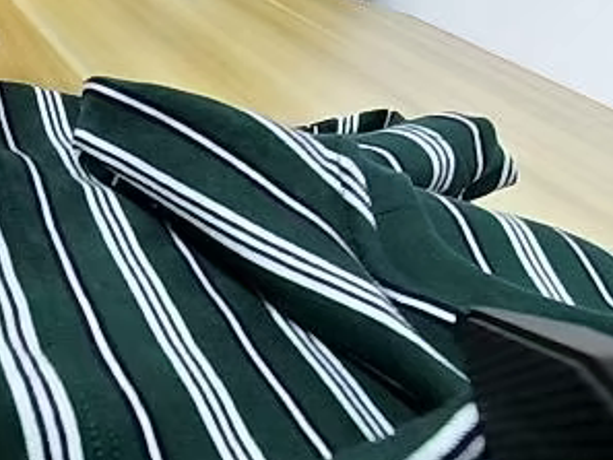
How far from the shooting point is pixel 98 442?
0.112 meters

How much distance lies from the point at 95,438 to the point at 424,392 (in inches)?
3.11

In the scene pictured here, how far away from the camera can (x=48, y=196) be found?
17.4 cm

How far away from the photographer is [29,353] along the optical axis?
12.5cm

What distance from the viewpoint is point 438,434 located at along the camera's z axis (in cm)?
10.8

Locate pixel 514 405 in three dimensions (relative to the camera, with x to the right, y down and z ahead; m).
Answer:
(0.028, 0.024, 0.087)

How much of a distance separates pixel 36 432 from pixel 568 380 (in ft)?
0.292

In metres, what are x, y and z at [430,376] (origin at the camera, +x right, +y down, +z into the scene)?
(0.029, 0.035, 0.154)

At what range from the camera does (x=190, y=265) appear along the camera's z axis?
0.169m

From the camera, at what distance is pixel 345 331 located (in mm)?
159

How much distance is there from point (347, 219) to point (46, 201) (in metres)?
0.085

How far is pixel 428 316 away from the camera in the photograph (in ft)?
0.564

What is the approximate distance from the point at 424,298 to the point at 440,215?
47 millimetres

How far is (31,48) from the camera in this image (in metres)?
0.303

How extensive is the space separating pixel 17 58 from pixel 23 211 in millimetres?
153

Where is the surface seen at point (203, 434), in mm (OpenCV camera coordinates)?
(-21, 41, 122)

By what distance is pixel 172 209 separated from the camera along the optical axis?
0.577ft

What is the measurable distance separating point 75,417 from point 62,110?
14.1cm
